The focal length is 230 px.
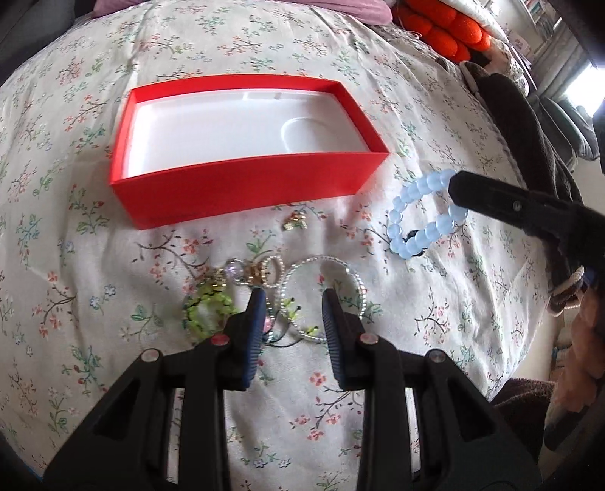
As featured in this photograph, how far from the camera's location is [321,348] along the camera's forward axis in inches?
5.78

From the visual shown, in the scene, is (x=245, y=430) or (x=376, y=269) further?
(x=376, y=269)

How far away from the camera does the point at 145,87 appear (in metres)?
0.12

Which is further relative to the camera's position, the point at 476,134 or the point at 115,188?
the point at 476,134

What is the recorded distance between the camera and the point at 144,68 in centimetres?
18.0

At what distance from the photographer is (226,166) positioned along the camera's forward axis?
0.11 meters

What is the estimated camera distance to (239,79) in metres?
0.15

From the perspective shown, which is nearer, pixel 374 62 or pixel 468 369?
pixel 468 369

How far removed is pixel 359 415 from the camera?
12.8 centimetres

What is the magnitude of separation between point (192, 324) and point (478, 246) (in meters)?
0.30

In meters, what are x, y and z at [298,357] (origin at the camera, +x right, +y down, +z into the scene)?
(0.004, 0.080, 0.140)

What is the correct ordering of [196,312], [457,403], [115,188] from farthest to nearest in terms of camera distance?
[196,312] > [115,188] > [457,403]

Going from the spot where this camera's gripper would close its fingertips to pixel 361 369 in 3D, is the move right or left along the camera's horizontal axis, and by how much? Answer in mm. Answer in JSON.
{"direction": "right", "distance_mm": 22}

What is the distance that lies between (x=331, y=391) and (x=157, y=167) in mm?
186

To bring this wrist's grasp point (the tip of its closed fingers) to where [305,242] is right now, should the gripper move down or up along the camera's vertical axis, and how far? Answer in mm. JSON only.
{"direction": "up", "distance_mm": 31}

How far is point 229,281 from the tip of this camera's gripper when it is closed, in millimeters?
44

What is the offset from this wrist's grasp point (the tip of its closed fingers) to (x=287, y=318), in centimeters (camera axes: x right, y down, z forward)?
(-0.3, 1.9, 1.9)

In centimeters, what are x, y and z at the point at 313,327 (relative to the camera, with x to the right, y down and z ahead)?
(1.4, 6.2, 15.1)

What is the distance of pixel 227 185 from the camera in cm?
12.9

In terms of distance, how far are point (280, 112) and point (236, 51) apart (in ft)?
0.56

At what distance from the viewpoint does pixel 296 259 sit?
0.16 m

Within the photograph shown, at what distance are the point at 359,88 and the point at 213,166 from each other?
265mm

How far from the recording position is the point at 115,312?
114mm

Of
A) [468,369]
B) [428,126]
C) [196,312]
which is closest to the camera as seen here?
[196,312]

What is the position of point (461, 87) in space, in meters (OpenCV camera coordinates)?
(0.367, -0.325, 0.322)

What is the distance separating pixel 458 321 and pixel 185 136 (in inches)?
11.31

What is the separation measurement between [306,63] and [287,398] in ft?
1.20
